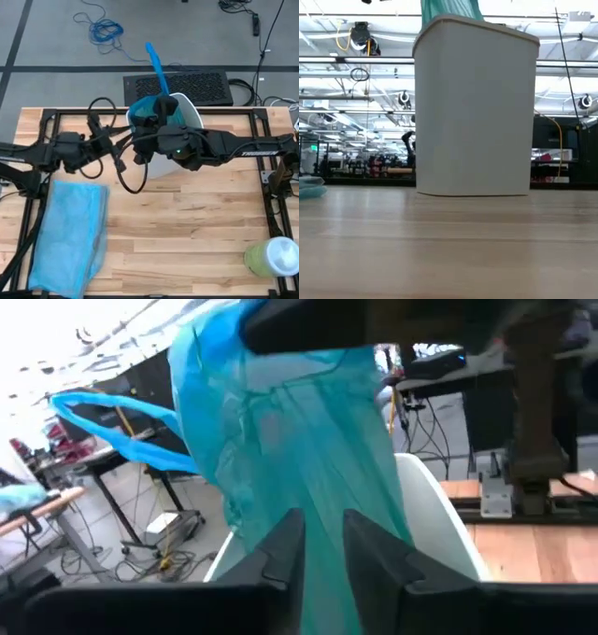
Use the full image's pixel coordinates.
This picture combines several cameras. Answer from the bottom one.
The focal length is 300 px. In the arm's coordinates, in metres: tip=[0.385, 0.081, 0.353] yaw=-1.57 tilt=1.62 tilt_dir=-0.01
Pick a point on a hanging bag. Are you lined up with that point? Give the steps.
Hanging bag: at (299, 458)
Spot straight below the gripper: (329, 523)
Error right in the image: about -0.006 m
Error up in the image: about 0.031 m
Image right, in the arm's axes = (cos(yaw), sin(yaw)) = (cos(-1.57), sin(-1.57)) = (0.001, -1.000)
Image up, in the arm's axes = (-sin(yaw), cos(yaw)) = (1.000, 0.001)
Move = error right * image right + error up * image up = -0.006 * (0.001, -1.000) + 0.031 * (1.000, 0.001) = (0.031, 0.006) m
Target = tip + move = (0.385, 0.081) + (0.031, 0.006) = (0.416, 0.087) m
Length of the move = sqrt(0.031^2 + 0.006^2) = 0.032 m
Lined up (within 0.02 m)? 0.032 >= 0.02, so no
